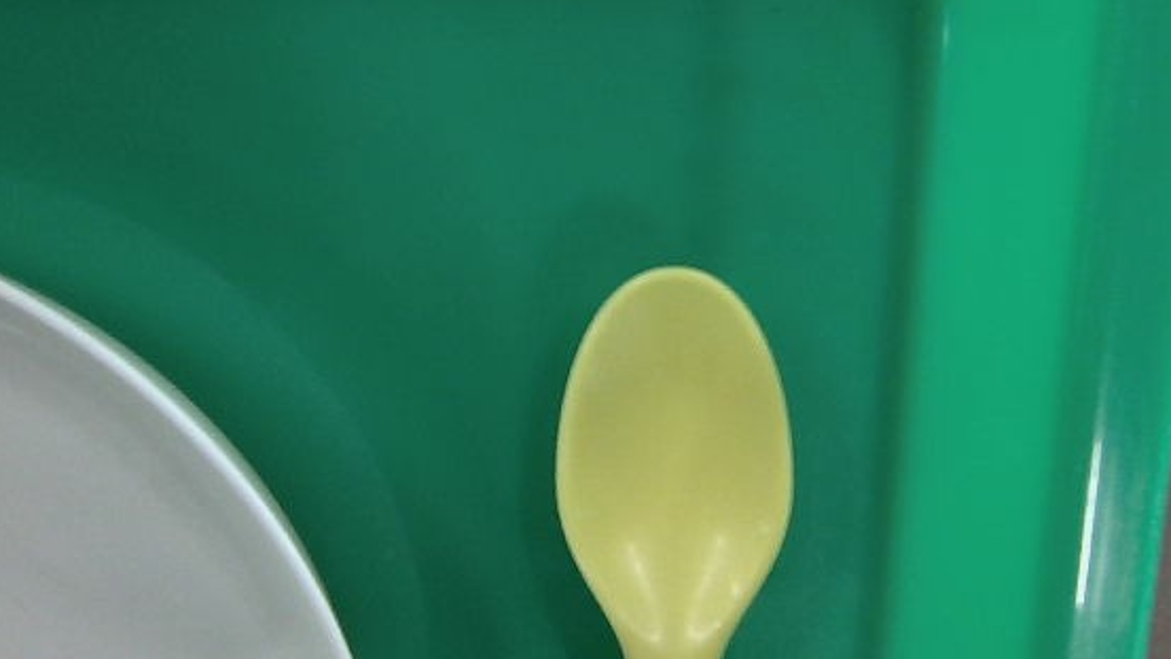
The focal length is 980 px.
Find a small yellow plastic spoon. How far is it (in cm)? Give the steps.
Pixel: (672, 437)
Edge pixels: (560, 505), (788, 505)
Size in the image = 788 − 560 = 228 px
Physical size ≈ 3.5 cm
Depth = focal length × physical size ÷ size in the image = 980 × 3.5 ÷ 228 = 15.0 cm
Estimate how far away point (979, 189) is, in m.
0.155
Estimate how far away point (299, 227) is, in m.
0.152
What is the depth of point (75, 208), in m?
0.151
